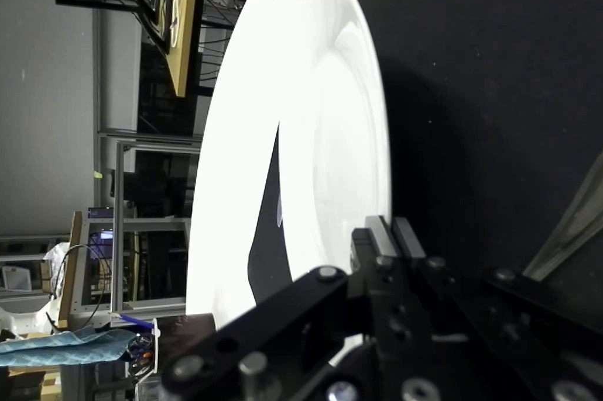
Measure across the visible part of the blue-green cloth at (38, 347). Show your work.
Real span ≈ 9.8 cm
Opposite edges: (37, 338), (40, 366)
Span in the image = √((40 − 37)² + (366 − 338)²) = 28 px
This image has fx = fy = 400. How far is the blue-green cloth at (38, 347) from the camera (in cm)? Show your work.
Distance = focal length × real span / span in the image = 400 × 9.8 / 28 = 140.0 cm
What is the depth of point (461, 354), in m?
0.088
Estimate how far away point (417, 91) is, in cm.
23.2
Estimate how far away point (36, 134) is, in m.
3.717
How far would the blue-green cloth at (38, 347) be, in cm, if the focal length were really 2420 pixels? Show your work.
Distance = focal length × real span / span in the image = 2420 × 9.8 / 28 = 847.0 cm
